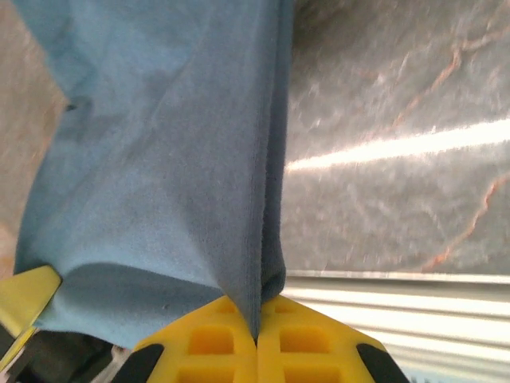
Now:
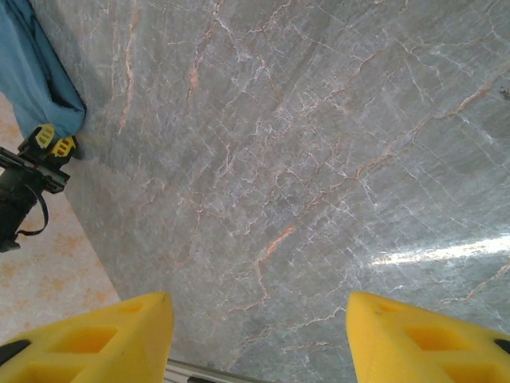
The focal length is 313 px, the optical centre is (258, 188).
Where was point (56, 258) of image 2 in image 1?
out of view
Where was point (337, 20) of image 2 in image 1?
out of view
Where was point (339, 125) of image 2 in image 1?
out of view
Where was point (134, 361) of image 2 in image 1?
on the gripper
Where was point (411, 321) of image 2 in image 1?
on the gripper
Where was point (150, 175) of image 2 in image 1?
out of view
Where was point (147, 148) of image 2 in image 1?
out of view
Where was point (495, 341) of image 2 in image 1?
on the gripper
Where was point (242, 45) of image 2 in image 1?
out of view
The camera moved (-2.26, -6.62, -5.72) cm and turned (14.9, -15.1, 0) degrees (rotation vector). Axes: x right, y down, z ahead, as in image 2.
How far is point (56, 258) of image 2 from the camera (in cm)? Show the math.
In image 1: out of view, so can't triangulate
Depth by eye: about 67.2 cm
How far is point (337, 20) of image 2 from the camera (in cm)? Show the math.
In image 1: out of view, so can't triangulate
Depth by eye: about 19.4 cm
